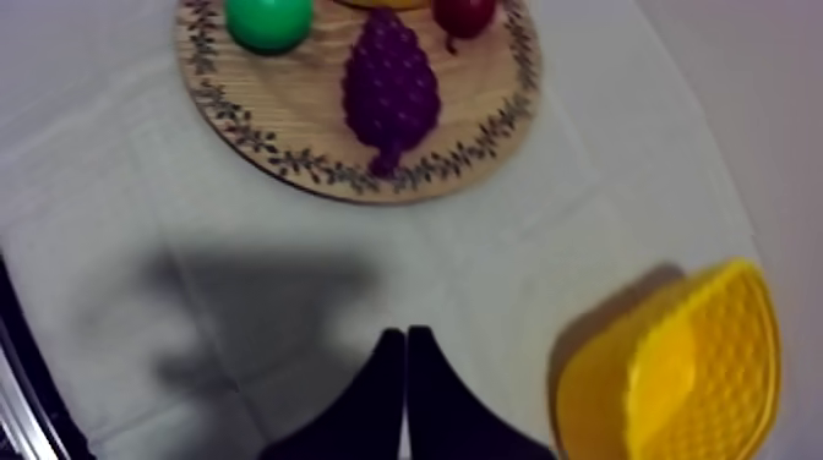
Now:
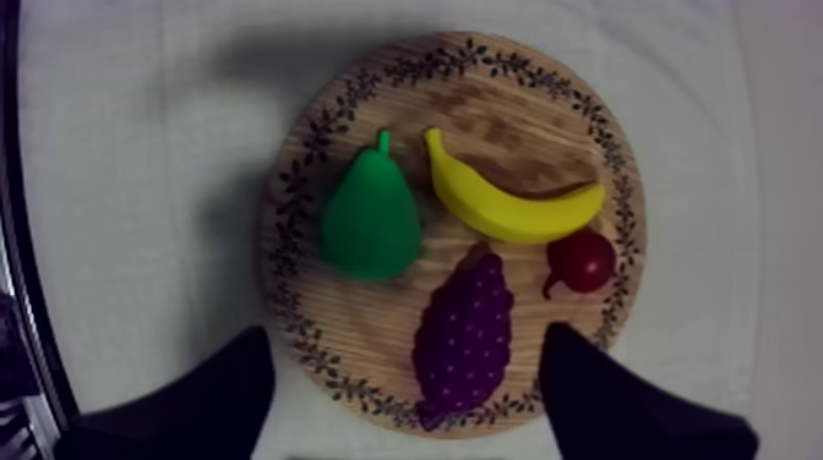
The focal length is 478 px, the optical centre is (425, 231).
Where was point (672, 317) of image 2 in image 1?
[590, 69]
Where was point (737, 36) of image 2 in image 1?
out of view
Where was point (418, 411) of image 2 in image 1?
[374, 172]
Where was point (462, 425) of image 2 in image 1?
[428, 181]
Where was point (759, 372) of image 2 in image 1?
[714, 124]
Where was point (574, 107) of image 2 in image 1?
out of view
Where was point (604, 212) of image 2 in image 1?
out of view
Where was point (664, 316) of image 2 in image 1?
[581, 68]
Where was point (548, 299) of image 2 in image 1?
[454, 53]
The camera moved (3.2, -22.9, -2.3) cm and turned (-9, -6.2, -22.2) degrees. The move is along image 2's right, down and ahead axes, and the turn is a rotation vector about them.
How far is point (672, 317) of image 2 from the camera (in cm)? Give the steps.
Match in image 1: (590, 69)
Lens distortion: too large to triangulate
Estimated depth ≈ 41.6 cm
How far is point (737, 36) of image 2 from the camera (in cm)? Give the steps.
Match in image 1: out of view, so can't triangulate
Estimated depth ≈ 40.8 cm
